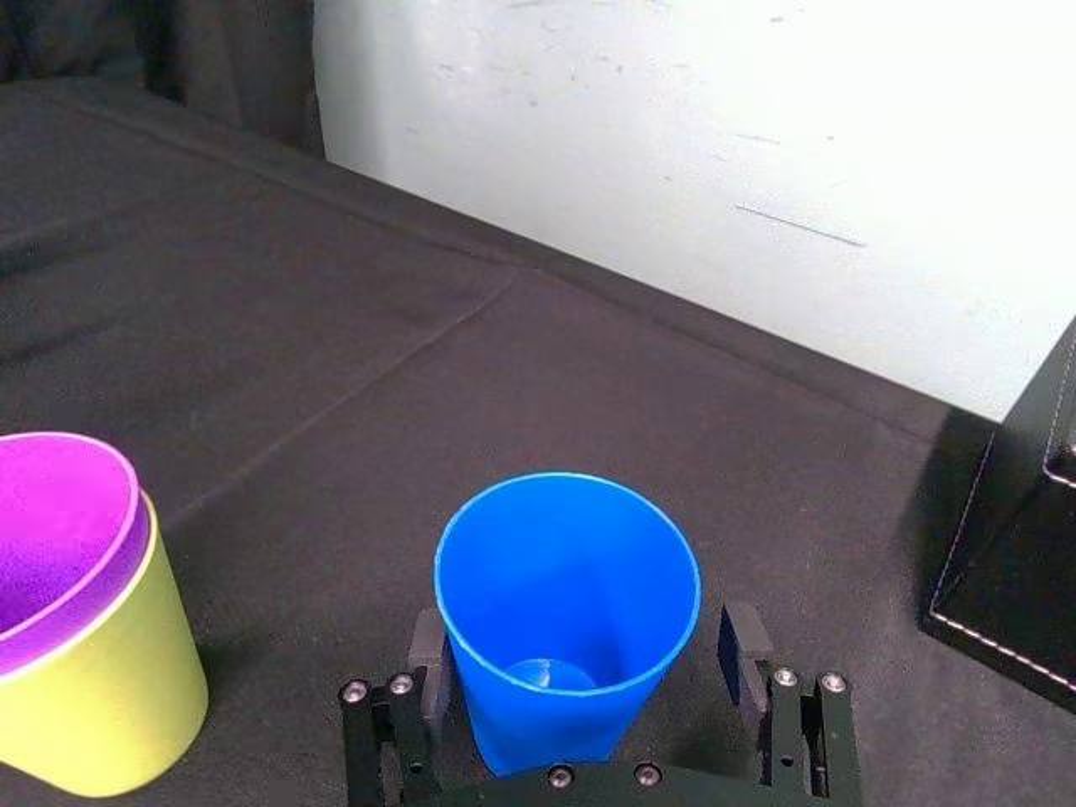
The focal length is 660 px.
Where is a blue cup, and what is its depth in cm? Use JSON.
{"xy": [565, 580], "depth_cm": 18.9}
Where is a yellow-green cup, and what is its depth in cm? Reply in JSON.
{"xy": [103, 680], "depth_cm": 15.0}
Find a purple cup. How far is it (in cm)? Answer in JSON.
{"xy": [73, 508], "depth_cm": 17.6}
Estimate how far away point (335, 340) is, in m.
0.357
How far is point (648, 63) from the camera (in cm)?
60.7
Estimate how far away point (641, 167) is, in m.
0.667
